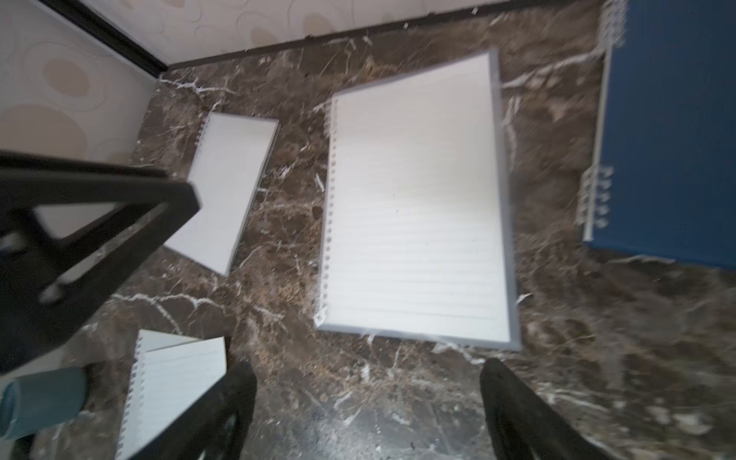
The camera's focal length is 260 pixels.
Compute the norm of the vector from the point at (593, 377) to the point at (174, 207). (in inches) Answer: The distance is about 11.3 inches.
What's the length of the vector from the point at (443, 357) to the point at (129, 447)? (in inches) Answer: Roughly 17.6 inches in a straight line.
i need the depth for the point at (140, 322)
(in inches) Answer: The depth is 15.7 inches.
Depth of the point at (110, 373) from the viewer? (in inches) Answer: Its depth is about 15.8 inches.
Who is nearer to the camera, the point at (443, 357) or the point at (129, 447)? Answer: The point at (443, 357), it seems.
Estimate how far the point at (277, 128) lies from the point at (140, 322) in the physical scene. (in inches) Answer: roughly 13.8 inches
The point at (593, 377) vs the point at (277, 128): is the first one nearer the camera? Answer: yes
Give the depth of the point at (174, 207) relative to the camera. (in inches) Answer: It's roughly 5.2 inches from the lens.
